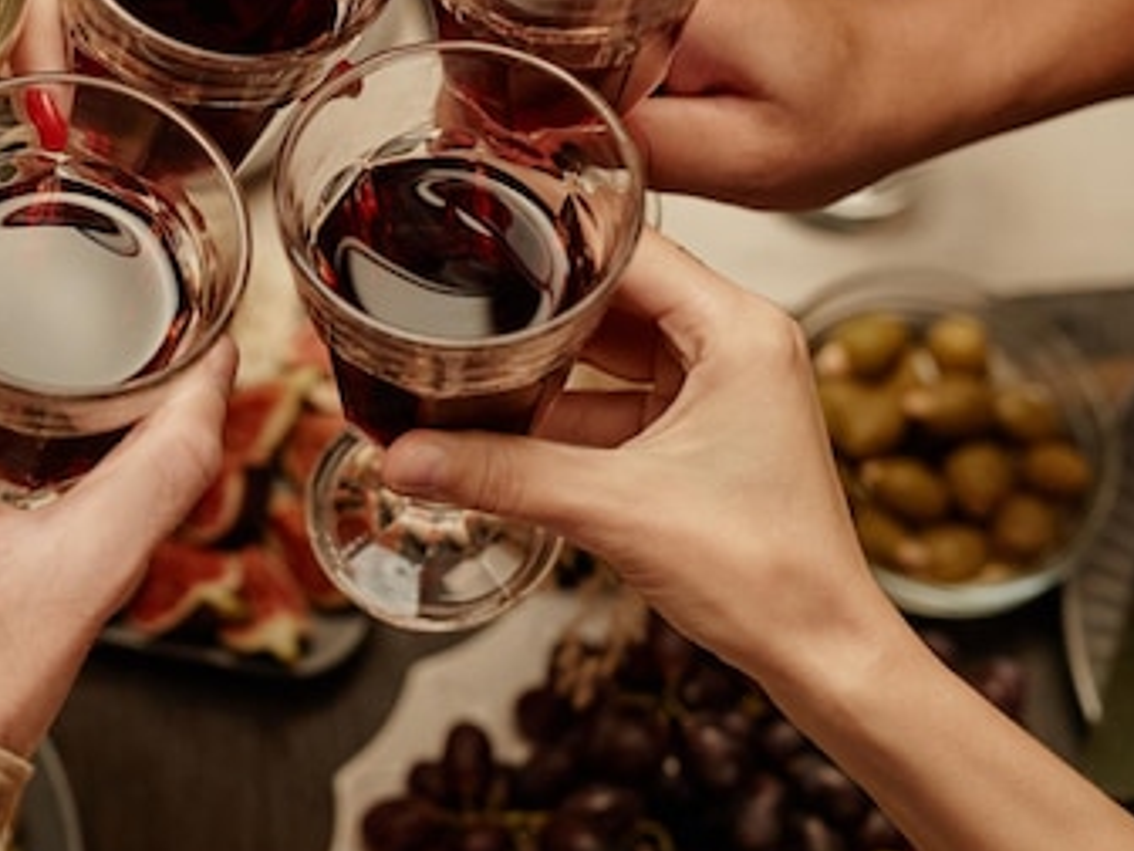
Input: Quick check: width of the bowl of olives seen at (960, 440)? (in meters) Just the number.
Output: 0.115
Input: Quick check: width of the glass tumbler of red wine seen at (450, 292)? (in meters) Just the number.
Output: 0.077
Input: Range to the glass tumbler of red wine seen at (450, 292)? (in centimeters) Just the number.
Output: 79.7
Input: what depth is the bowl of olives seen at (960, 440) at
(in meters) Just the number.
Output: 1.039
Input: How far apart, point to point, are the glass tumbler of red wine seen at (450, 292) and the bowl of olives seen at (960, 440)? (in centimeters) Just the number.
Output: 31.3
